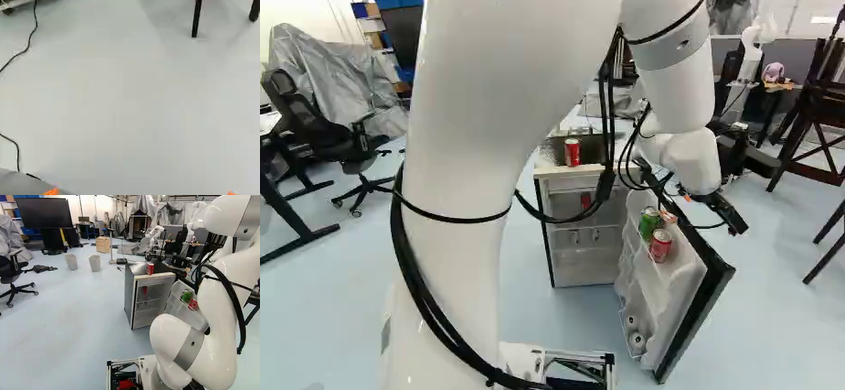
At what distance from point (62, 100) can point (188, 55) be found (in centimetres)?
71.9

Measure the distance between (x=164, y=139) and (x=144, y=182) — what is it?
22.8 centimetres

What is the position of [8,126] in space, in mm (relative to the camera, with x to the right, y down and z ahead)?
(-649, 157, 1142)

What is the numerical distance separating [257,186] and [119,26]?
1140mm

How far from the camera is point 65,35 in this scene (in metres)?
1.398

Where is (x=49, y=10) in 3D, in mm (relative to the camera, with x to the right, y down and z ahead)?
(-504, -526, 1520)

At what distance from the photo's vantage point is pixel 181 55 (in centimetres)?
120.2

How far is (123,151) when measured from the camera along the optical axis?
973 millimetres

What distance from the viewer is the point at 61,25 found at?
1.442m

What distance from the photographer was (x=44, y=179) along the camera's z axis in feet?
3.167

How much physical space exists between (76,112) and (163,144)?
48.6 centimetres

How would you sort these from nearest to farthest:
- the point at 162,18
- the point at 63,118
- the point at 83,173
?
the point at 83,173, the point at 63,118, the point at 162,18

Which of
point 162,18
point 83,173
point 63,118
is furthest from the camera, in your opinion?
point 162,18

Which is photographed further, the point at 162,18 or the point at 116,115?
the point at 162,18

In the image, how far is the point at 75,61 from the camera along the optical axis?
1290 mm

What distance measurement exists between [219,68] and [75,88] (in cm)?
77.2

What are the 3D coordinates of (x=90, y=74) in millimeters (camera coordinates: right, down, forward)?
(-217, -119, 1230)

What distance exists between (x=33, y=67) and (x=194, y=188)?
1114 mm

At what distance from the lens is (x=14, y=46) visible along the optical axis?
1416mm

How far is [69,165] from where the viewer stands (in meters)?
0.976

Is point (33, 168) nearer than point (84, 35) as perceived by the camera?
Yes

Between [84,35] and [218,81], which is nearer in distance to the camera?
[218,81]

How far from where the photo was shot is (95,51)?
4.271 ft
